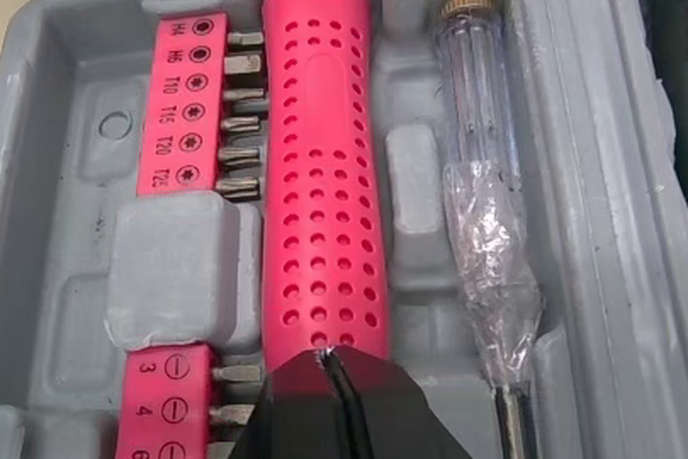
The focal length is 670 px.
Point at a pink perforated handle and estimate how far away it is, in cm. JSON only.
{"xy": [327, 169], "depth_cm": 12.7}
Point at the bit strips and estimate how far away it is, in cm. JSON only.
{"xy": [182, 85], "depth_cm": 14.3}
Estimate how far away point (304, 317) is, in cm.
11.6
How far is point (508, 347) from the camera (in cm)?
11.1
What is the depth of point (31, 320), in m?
0.14
